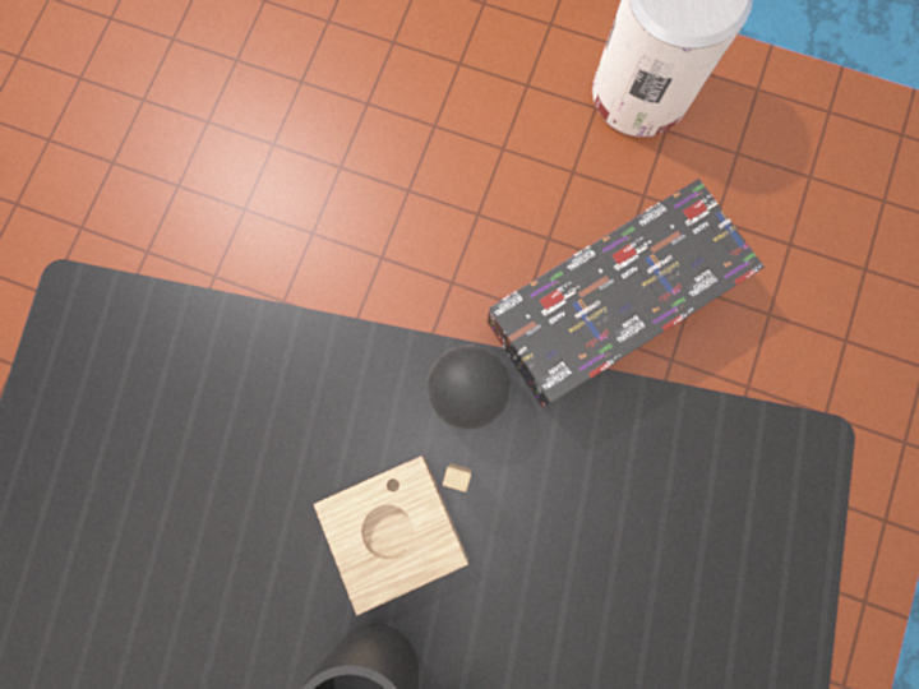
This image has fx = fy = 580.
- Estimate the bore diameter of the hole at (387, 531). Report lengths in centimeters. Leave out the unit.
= 3
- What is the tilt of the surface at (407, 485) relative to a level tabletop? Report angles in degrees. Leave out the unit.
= 0
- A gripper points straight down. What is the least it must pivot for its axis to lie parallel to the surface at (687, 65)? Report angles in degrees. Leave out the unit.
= 0
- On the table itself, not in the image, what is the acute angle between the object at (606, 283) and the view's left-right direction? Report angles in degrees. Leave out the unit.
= 32
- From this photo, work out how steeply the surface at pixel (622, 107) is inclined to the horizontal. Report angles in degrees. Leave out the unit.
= 90
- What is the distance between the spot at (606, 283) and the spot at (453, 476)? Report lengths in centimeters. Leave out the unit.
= 16
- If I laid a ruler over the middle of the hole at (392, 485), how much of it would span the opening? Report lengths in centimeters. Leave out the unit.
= 1
